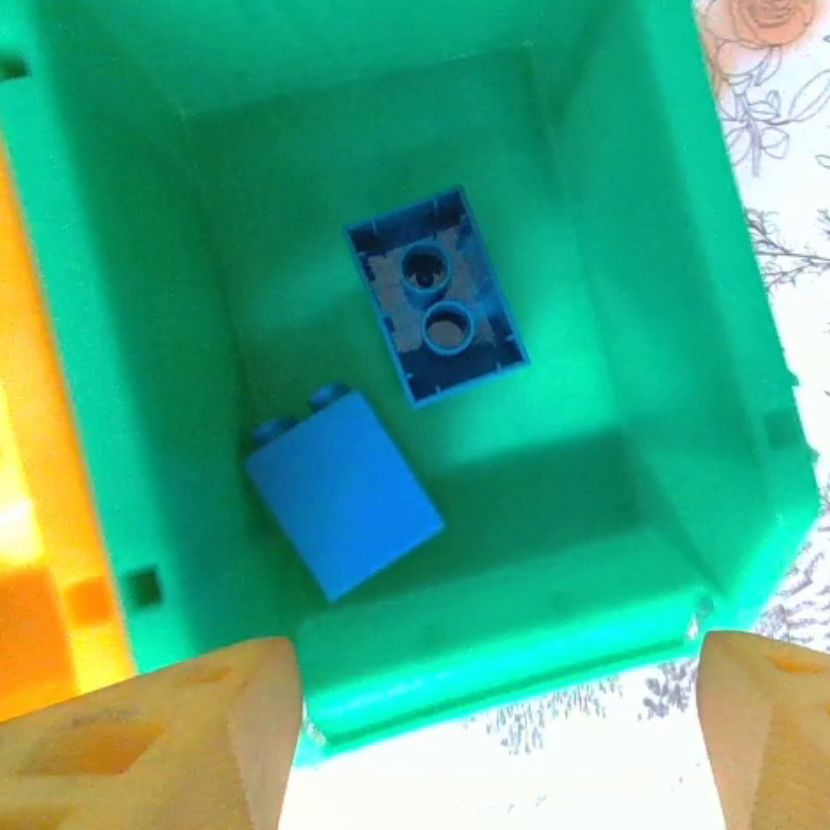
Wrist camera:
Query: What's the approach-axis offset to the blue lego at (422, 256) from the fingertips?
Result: 0.107 metres
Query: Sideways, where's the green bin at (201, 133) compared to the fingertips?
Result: 0.079 metres left
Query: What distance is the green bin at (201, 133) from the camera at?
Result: 0.186 metres
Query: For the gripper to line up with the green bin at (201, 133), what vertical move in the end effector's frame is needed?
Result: 0.061 metres up
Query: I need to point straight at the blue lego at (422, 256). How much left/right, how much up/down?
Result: 0.018 metres left, 0.032 metres up
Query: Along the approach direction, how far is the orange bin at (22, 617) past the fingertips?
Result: 0.073 metres
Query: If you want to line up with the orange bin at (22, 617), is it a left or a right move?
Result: left
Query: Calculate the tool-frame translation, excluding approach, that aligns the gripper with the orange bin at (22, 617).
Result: 0.127 metres left, 0.057 metres down
